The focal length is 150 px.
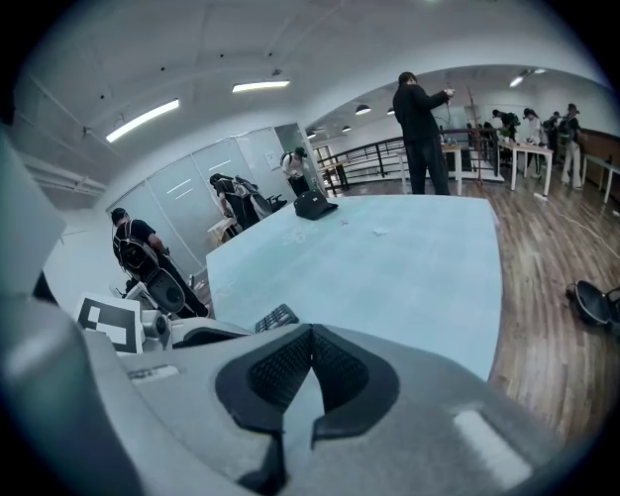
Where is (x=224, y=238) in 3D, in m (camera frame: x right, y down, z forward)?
(-1.563, -0.181, 2.522)

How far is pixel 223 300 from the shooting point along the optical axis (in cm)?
43.9

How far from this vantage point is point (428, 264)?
270mm

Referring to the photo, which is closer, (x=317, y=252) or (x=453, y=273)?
(x=453, y=273)

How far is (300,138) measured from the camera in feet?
12.760

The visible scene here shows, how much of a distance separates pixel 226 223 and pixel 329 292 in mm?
2456

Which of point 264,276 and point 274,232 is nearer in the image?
point 264,276

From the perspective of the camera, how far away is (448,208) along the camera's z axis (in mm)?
396

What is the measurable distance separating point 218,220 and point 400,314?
3.677m

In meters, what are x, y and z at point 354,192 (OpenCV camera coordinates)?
(1.061, -1.345, 3.402)

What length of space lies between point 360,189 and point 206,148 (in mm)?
3670

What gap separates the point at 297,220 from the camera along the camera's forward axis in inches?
30.99

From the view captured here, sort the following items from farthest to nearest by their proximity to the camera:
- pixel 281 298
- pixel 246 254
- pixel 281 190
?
1. pixel 281 190
2. pixel 246 254
3. pixel 281 298

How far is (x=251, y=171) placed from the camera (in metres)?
3.254

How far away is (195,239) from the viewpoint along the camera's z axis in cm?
280.7

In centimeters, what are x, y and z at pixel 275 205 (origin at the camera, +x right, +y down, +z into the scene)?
(-77.5, -96.4, 327.3)

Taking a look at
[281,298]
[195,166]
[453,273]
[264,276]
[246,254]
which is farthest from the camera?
[195,166]

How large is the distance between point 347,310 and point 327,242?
0.890 ft

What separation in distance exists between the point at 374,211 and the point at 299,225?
0.350 m

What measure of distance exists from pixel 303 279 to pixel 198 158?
372.4 cm

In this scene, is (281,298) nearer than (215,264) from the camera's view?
Yes

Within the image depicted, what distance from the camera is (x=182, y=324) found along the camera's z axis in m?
0.150

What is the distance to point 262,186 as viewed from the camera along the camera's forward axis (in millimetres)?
3517
